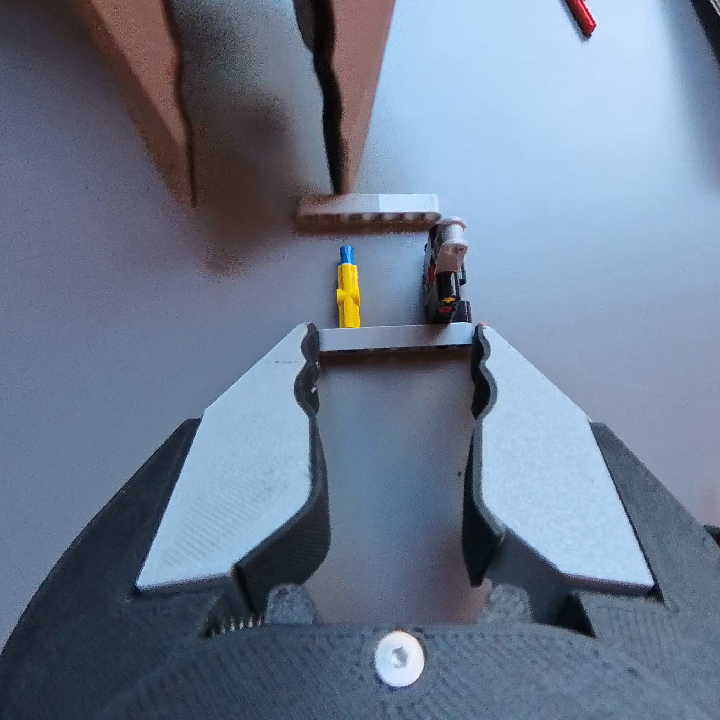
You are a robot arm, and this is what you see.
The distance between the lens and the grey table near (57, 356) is 16 centimetres.
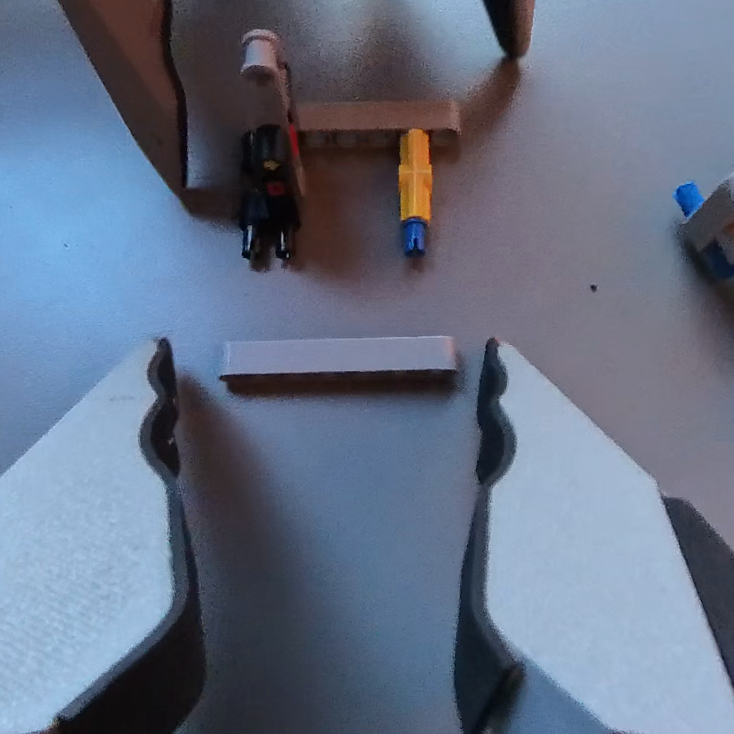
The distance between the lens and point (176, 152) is 15 centimetres.
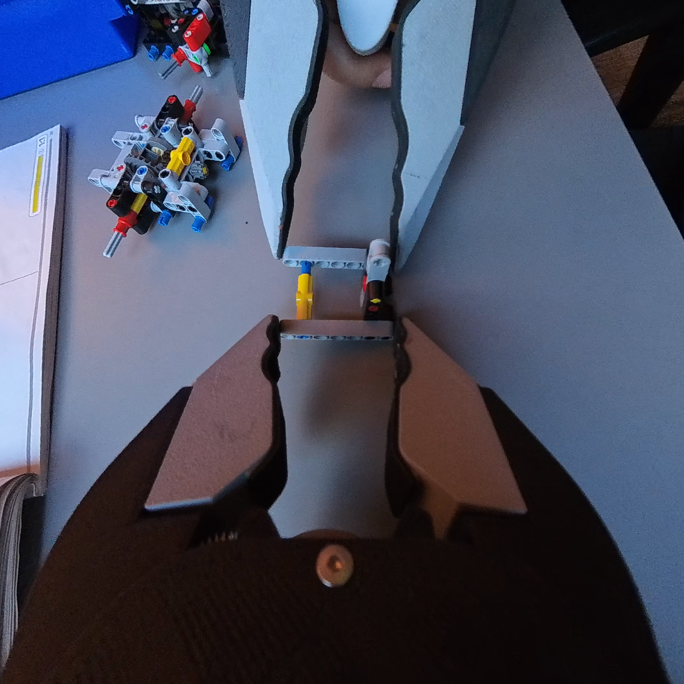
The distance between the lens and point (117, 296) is 19 centimetres.
